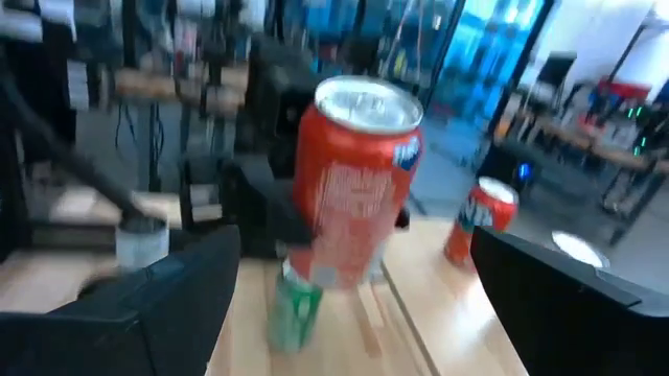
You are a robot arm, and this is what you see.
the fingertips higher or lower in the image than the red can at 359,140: Lower.
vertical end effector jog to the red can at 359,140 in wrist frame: 2 centimetres up.
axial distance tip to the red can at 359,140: 6 centimetres.
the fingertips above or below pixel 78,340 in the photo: Above.
